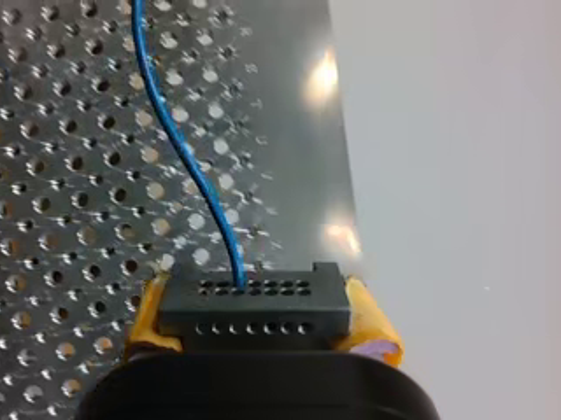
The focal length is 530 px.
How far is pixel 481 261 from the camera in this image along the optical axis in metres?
0.321

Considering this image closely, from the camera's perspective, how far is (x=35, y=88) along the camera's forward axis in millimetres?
277

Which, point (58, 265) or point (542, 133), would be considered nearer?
point (58, 265)

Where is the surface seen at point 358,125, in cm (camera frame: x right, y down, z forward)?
(4.5, -4.9, 30.9)

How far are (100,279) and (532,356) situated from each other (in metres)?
0.257

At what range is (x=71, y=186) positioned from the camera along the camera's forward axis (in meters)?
0.279

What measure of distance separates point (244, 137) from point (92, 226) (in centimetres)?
9.7

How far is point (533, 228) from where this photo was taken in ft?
1.074

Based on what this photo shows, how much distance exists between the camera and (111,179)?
0.283m

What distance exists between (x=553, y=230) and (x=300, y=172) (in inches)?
6.22

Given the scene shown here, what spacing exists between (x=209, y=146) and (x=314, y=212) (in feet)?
0.231

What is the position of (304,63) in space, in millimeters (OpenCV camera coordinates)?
(13, -83, 303)

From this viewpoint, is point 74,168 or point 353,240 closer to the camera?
point 74,168

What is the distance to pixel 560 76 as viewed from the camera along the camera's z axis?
0.332 m

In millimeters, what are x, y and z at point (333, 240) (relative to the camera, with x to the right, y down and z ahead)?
(31, 18, 305)

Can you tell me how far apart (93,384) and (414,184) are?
8.40 inches

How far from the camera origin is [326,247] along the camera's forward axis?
0.304 metres

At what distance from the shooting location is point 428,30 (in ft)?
1.040

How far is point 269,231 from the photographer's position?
0.977 feet

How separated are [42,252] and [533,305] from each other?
285 mm

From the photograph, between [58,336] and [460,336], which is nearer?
[58,336]
